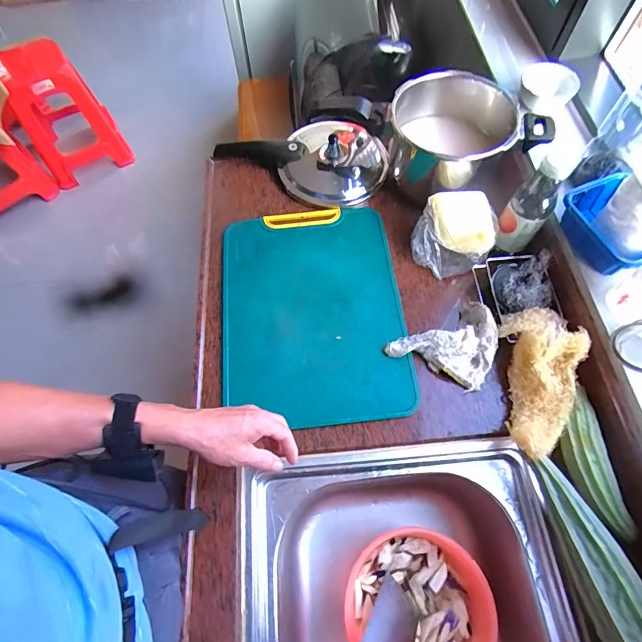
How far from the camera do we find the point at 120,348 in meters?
2.140

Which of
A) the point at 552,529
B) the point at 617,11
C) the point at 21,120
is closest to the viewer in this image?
the point at 552,529

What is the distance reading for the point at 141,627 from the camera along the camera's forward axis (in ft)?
1.121

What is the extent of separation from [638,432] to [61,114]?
2447mm

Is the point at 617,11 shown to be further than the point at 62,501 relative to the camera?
Yes

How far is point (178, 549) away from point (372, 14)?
57.50 inches

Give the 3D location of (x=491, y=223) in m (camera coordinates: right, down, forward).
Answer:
(0.287, -0.165, 0.659)

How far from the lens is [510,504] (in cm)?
55.4

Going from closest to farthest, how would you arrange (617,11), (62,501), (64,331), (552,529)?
1. (62,501)
2. (552,529)
3. (617,11)
4. (64,331)

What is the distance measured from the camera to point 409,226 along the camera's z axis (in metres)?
0.735

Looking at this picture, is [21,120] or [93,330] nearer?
[21,120]

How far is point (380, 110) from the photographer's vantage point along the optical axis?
66.4 cm

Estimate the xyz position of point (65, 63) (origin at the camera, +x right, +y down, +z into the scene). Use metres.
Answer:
(-1.034, -1.043, 1.581)

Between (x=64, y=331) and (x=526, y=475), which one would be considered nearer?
(x=526, y=475)

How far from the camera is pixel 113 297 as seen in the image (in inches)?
79.67

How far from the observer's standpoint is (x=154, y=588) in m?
0.393

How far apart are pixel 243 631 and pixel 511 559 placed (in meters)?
0.443

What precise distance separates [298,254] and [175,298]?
154.1 cm

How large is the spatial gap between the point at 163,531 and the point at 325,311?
1.285ft

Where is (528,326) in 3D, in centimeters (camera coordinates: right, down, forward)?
(30.8, 0.9, 58.0)

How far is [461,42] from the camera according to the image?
98.5cm

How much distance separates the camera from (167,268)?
6.556ft

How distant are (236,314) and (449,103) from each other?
1.780ft
